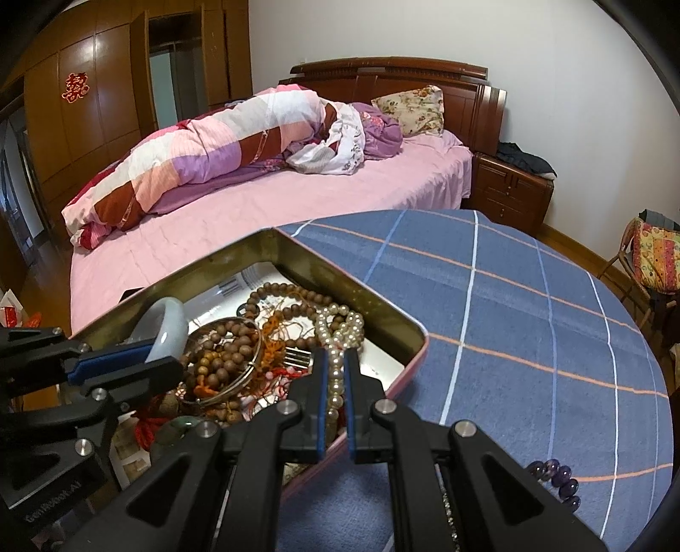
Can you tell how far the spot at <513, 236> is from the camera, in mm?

265 mm

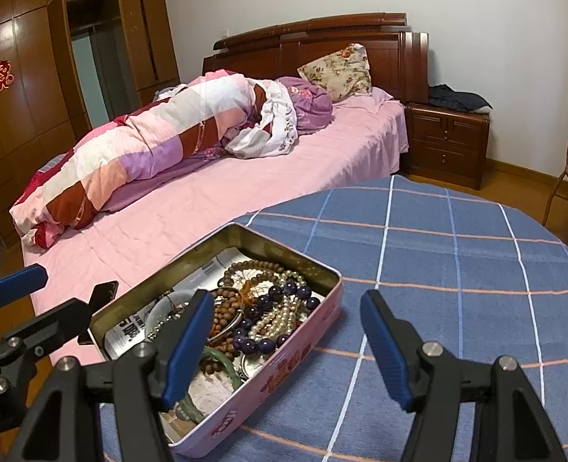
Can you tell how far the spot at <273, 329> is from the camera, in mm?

227 mm

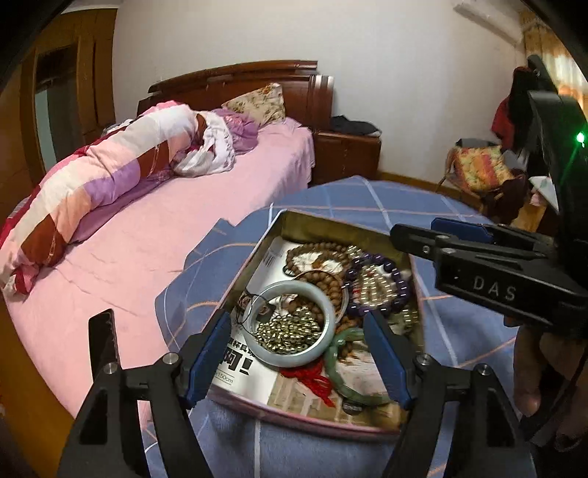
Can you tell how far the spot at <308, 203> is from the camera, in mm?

352 mm

